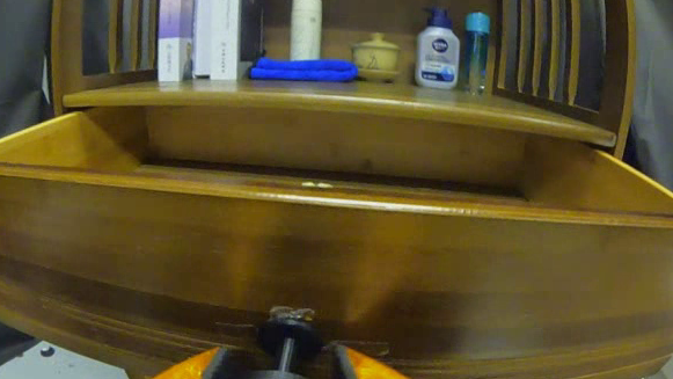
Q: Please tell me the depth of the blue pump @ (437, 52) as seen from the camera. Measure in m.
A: 0.511
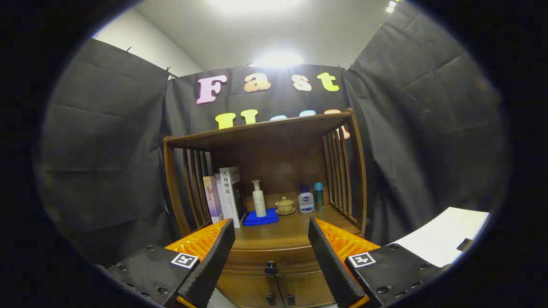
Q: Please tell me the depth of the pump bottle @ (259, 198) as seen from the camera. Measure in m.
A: 0.620
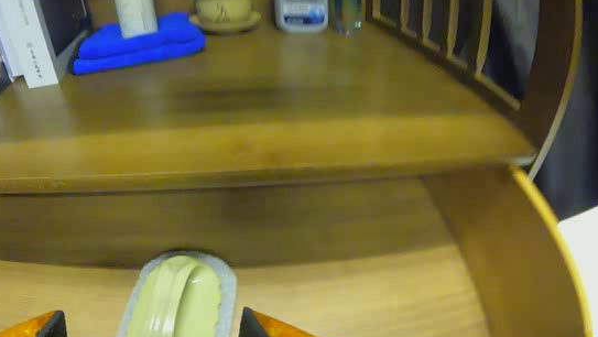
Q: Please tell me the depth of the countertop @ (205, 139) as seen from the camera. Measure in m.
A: 0.217
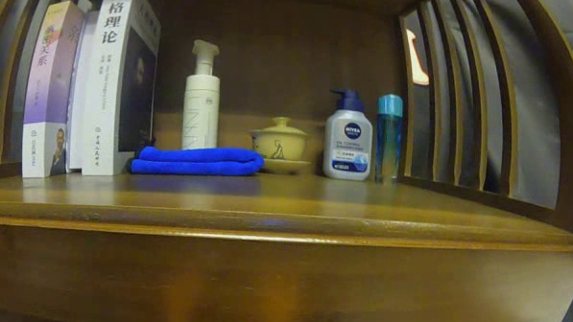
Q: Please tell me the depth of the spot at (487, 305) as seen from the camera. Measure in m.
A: 0.141
